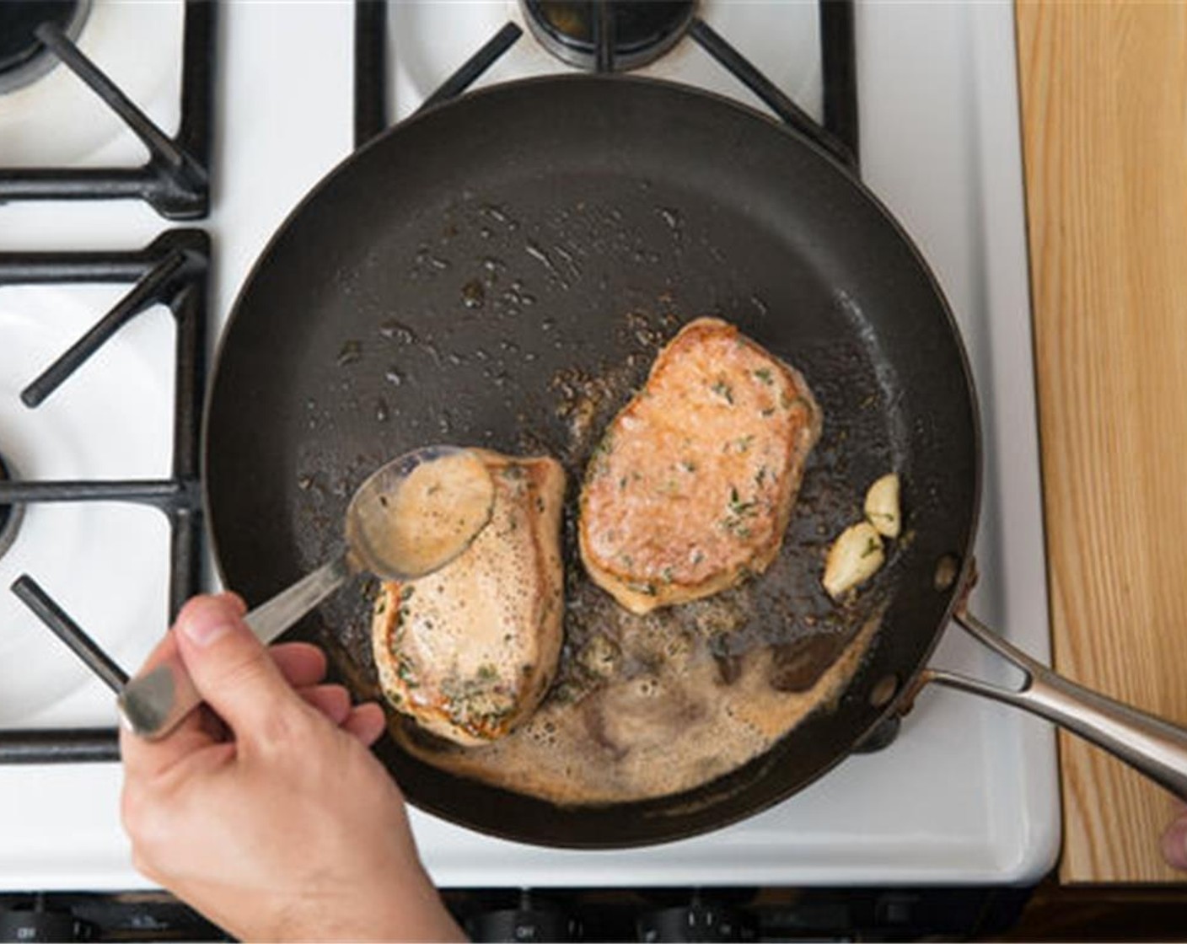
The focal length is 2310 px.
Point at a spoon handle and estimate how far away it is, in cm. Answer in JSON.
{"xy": [171, 674], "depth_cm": 80.2}
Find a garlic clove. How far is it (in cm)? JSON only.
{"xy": [852, 558], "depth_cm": 95.7}
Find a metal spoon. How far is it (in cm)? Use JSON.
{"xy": [357, 556], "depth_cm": 93.3}
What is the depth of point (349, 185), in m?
0.994
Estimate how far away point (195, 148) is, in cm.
99.7
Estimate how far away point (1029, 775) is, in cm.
94.7
